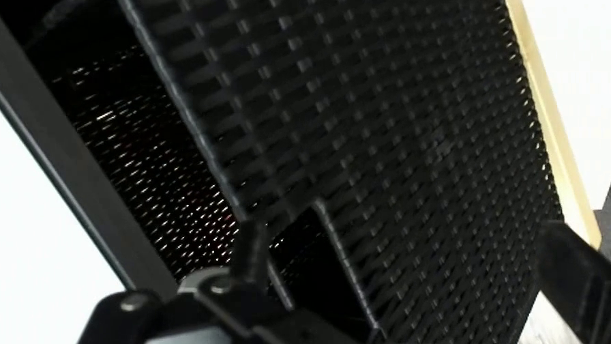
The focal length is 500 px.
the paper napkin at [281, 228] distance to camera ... No paper napkin visible
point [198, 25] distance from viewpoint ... 192 mm
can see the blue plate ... No
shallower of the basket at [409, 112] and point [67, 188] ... Point [67, 188]
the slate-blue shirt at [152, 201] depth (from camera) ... No slate-blue shirt visible
